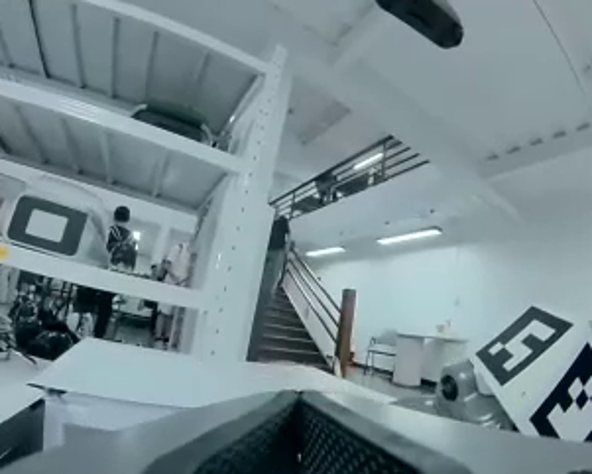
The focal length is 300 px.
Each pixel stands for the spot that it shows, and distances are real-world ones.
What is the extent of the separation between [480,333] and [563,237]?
5.147ft

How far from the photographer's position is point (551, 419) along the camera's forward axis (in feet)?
0.310

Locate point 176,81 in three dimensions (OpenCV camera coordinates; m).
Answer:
(-0.500, -0.657, 1.123)

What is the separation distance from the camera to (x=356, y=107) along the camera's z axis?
216.0cm

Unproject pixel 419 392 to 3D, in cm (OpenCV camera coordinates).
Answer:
(157.9, 196.6, 333.5)

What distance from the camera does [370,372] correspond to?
4375mm

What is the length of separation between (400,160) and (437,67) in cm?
206.5

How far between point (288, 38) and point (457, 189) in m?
2.847

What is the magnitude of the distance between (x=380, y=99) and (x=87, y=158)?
1974mm

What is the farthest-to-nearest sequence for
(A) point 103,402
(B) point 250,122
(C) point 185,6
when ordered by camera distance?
(C) point 185,6, (B) point 250,122, (A) point 103,402

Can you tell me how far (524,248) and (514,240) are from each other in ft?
0.565

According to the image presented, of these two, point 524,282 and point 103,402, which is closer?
point 103,402

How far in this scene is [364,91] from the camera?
2.037 m

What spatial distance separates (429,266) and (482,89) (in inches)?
112.15

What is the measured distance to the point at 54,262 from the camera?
59.7 centimetres

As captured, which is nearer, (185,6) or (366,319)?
(185,6)

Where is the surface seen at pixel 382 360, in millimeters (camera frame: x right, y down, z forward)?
(1365, 1947, 4348)

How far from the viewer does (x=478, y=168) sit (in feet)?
9.125

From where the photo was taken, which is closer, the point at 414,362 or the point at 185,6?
the point at 185,6

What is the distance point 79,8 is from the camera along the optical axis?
743mm

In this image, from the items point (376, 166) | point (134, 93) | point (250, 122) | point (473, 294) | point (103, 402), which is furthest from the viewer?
point (376, 166)

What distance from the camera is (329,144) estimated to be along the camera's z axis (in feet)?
14.698

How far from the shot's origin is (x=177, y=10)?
1.550 meters
